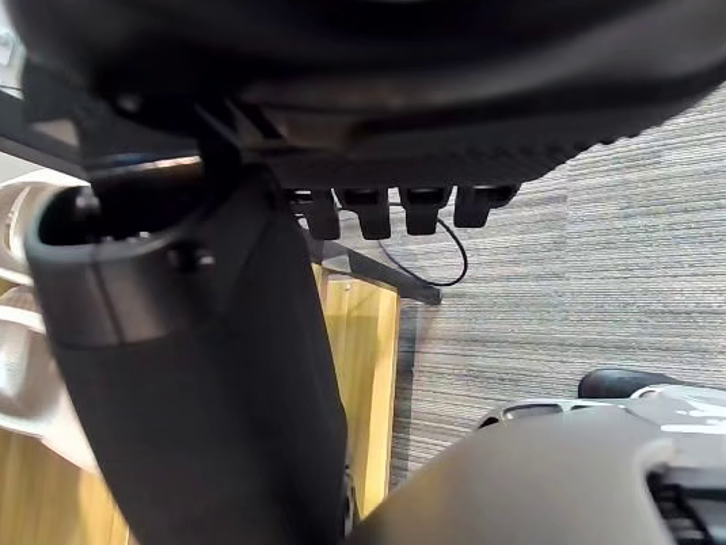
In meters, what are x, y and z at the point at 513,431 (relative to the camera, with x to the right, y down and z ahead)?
(0.034, 0.036, 0.090)

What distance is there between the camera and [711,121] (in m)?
0.497

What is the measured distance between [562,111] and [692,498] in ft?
0.206

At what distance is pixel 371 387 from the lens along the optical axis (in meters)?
0.576

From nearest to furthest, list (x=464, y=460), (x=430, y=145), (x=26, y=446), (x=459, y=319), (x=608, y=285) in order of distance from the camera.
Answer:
(x=430, y=145) → (x=464, y=460) → (x=26, y=446) → (x=608, y=285) → (x=459, y=319)

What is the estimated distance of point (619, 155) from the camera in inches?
21.47

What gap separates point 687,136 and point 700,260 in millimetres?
162

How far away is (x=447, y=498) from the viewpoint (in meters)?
0.069

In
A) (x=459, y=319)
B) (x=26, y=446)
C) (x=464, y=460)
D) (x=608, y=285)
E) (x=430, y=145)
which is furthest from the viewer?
(x=459, y=319)

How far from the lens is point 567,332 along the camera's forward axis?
1.752 feet

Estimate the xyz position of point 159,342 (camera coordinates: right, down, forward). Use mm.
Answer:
(-22, 8, 45)

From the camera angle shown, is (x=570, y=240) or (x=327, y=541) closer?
(x=327, y=541)

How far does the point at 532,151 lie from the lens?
0.195 ft

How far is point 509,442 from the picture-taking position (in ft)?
0.279

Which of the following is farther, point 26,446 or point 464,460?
point 26,446

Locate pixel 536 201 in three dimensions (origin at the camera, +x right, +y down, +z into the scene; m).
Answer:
(0.255, -0.104, 0.594)

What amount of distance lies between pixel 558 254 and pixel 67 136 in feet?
1.952

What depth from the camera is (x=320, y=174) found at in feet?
0.219

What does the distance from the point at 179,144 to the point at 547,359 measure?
1.884 feet

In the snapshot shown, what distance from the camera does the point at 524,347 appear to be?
561 mm

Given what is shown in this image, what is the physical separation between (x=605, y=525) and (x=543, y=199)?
594 millimetres

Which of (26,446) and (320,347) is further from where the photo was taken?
(26,446)

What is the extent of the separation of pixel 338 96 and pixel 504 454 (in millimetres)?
73
